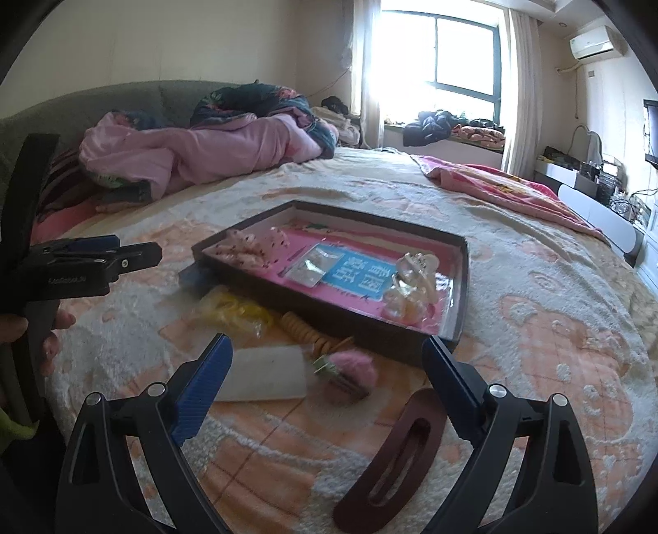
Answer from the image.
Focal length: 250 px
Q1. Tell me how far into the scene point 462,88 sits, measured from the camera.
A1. Point 462,88 sits about 224.8 cm away.

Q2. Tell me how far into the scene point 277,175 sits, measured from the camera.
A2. Point 277,175 sits about 75.9 cm away.

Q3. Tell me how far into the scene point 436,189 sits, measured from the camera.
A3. Point 436,189 sits about 65.8 cm away.

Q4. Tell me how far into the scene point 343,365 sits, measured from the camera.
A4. Point 343,365 sits about 15.0 cm away.

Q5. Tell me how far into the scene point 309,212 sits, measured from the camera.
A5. Point 309,212 sits about 43.8 cm away.

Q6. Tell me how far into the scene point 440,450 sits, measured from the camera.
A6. Point 440,450 sits about 11.7 cm away.

